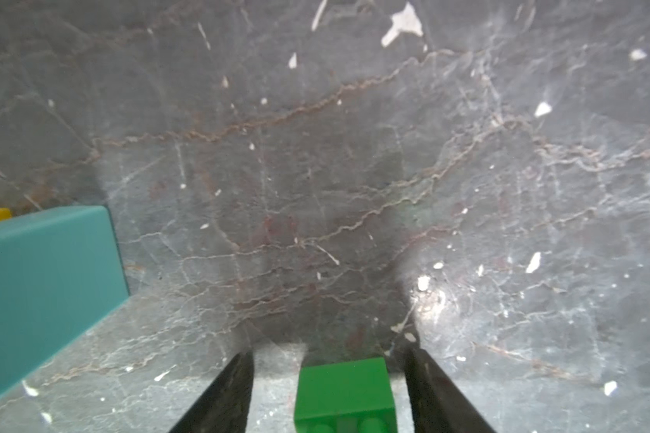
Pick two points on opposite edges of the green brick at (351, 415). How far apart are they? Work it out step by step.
True span ≈ 3.0 cm
Edge pixels: (294, 422), (395, 410)
Span in pixels = √((395 - 294)² + (422 - 410)²) = 102 px
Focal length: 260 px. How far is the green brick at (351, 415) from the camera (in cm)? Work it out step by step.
Depth = focal length × true span / span in pixels = 260 × 3.0 / 102 = 7.6 cm
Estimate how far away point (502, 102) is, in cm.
7.3
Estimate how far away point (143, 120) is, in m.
0.075
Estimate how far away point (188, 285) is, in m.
0.088
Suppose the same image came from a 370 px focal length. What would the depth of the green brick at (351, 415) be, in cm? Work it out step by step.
Depth = focal length × true span / span in pixels = 370 × 3.0 / 102 = 10.9 cm
